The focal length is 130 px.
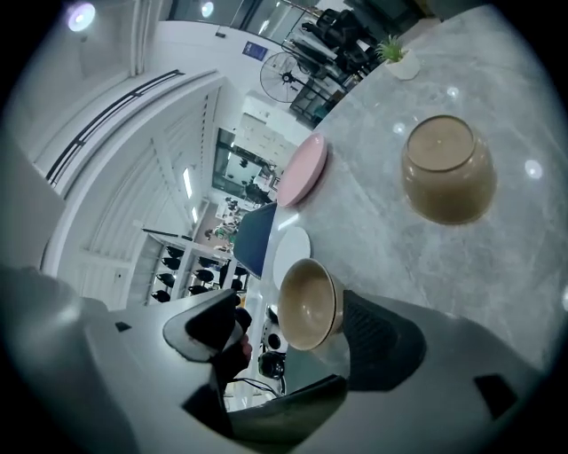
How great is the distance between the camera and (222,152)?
3872 mm

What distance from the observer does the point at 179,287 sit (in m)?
0.881

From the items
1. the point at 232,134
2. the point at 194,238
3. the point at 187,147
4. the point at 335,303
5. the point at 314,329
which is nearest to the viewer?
the point at 335,303

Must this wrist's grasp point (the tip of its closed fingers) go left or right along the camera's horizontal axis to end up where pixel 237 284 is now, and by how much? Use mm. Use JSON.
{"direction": "left", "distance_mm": 620}

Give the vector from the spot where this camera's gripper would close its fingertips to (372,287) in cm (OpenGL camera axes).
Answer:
(10.9, -2.0, -2.7)

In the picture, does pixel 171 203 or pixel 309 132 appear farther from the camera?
pixel 171 203

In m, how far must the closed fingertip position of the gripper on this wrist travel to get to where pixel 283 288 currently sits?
0.106

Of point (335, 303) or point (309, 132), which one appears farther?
point (309, 132)

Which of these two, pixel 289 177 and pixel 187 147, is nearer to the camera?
pixel 289 177

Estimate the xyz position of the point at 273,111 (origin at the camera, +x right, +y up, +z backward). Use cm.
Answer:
(-22.7, 229.6, -219.7)

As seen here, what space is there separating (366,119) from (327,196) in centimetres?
19.4

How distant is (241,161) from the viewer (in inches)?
162.66

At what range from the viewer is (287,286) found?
202 mm

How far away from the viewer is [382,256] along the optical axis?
0.136 metres

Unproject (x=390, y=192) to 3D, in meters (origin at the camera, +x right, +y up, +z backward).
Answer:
(0.138, 0.043, -0.146)

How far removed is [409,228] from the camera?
0.380 ft

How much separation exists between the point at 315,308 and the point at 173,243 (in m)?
1.806

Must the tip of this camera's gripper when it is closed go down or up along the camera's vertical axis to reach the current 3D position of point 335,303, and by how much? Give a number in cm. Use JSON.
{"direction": "down", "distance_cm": 2.6}

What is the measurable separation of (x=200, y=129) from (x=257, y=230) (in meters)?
3.809

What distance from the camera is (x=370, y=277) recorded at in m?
0.141

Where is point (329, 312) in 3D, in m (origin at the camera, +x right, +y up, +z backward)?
(0.062, -0.121, -0.162)

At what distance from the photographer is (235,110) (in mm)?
2519

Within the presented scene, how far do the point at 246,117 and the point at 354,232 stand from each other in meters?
3.382

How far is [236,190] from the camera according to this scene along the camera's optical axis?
16.785 feet

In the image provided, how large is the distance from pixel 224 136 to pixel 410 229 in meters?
4.637

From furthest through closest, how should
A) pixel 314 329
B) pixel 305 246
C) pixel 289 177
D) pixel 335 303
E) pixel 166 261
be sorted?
pixel 166 261
pixel 289 177
pixel 305 246
pixel 314 329
pixel 335 303

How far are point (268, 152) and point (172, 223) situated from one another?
132.63 inches
